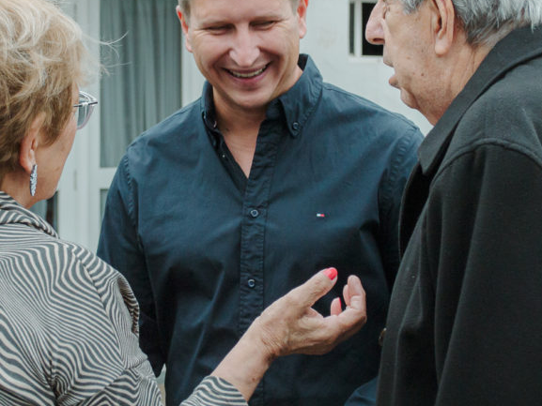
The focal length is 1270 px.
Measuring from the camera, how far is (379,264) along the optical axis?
2.64 meters

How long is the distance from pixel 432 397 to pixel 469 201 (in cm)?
33

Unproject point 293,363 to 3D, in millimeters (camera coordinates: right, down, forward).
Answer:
(46, 330, 2646)

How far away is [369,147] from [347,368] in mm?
463

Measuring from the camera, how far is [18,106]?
1.96 meters

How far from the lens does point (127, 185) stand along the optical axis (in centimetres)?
284

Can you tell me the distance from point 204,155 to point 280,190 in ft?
0.71

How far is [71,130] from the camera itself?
2121 mm

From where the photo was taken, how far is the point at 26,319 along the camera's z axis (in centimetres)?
184

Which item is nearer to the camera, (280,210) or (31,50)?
(31,50)

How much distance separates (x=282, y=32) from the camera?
2705 millimetres

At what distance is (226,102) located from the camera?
9.16ft

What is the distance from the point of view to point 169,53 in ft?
28.1

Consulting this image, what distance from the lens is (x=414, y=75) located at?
215cm

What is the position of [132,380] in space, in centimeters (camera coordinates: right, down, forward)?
(-21, 27, 192)

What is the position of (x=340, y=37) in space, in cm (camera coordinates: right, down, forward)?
(60, -143, 1096)

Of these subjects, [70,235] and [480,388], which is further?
[70,235]

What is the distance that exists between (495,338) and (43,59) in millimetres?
811

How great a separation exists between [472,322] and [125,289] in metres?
0.55

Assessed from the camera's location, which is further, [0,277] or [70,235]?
[70,235]

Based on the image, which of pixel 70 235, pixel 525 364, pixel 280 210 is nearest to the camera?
pixel 525 364

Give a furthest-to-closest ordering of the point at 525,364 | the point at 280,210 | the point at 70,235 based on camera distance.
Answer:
the point at 70,235
the point at 280,210
the point at 525,364

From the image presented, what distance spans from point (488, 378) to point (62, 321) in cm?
62
